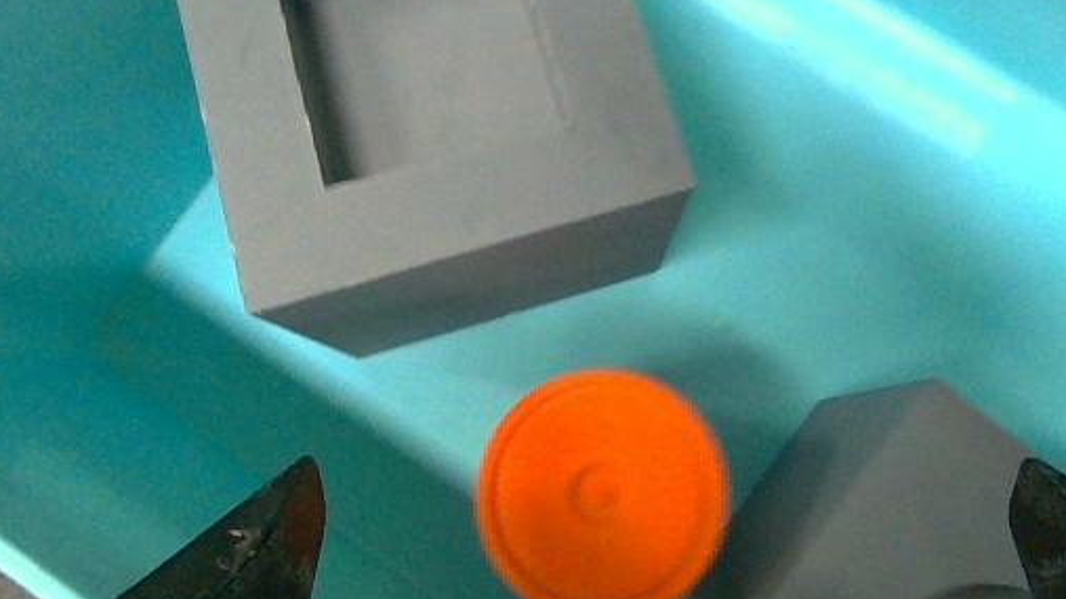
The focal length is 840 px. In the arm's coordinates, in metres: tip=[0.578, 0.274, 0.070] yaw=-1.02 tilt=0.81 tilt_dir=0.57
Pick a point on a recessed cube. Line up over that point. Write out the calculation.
Recessed cube: pixel (446, 146)
Spot straight below the gripper: (628, 497)
Offset right in the picture ~ -0.037 m
Offset up in the picture ~ 0.070 m
Picture right, in the arm's axes = (cos(yaw), sin(yaw)) = (cos(-1.02), sin(-1.02)) = (0.523, -0.852)
Picture up, in the arm's axes = (-sin(yaw), cos(yaw)) = (0.852, 0.523)
Move = offset right * picture right + offset up * picture up = -0.037 * (0.523, -0.852) + 0.070 * (0.852, 0.523) = (0.040, 0.068) m
New position = tip + move = (0.578, 0.274) + (0.040, 0.068) = (0.618, 0.342) m
Distance to move = sqrt(0.040**2 + 0.068**2) = 0.079 m
Lined up to begin with (within 0.02 m)? 0.079 >= 0.02, so no
